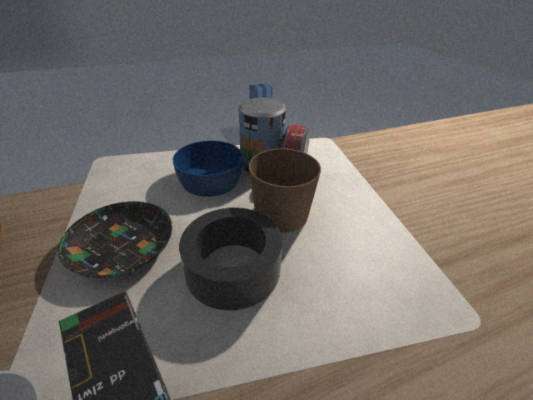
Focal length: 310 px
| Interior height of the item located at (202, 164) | 0.04 m |
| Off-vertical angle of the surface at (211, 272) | 90° |
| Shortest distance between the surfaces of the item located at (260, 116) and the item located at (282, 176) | 0.05 m |
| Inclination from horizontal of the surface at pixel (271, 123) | 90° |
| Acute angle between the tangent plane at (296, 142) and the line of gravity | 47° |
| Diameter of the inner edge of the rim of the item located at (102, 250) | 0.13 m |
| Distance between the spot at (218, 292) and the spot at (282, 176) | 0.21 m |
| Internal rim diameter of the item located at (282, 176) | 0.09 m |
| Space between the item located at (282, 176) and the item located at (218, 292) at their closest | 0.02 m |
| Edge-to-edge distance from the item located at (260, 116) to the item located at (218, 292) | 0.14 m |
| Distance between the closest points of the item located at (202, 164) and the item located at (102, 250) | 0.06 m |
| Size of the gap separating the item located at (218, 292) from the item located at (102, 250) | 0.03 m |
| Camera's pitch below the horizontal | 38° |
